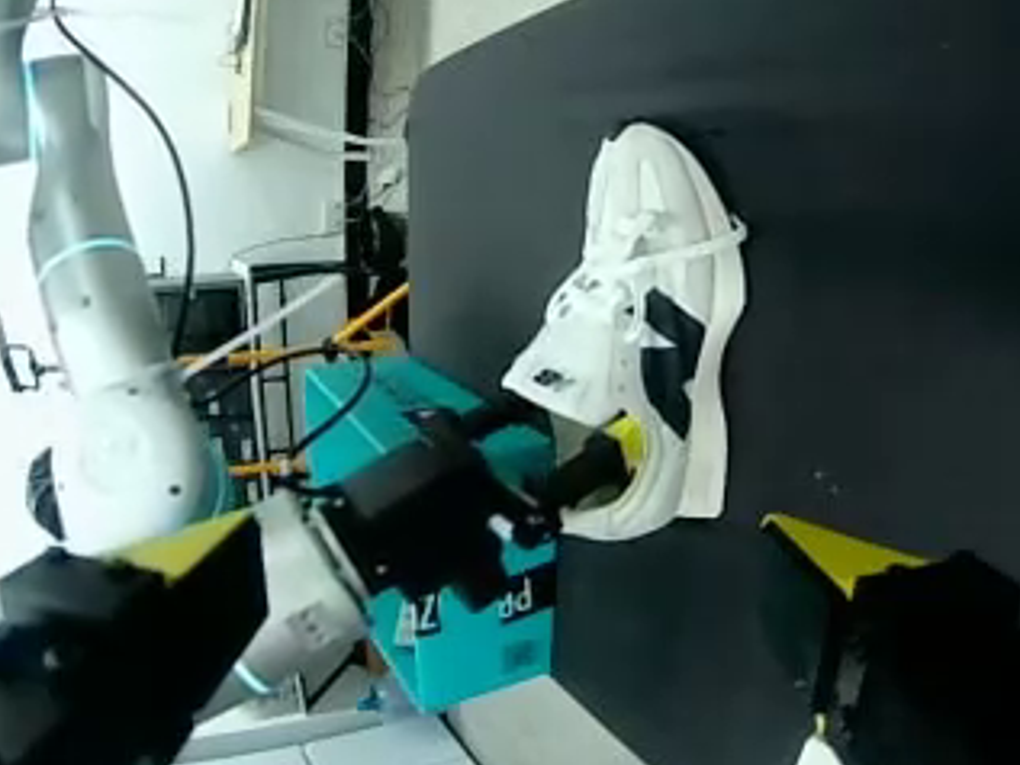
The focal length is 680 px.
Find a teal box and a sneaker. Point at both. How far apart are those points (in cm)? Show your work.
Teal box: pixel (445, 650), depth ~ 59.8 cm
Sneaker: pixel (638, 323), depth ~ 42.2 cm
Offset across the image ~ 36.3 cm
Depth offset = 59.8 - 42.2 = 17.6 cm
Distance = sqrt(offset across the image**2 + depth offset**2) = sqrt(36.3**2 + 17.6**2) = 40.3 cm
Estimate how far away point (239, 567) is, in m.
0.093
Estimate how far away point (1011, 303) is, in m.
0.263
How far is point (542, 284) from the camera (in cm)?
64.6
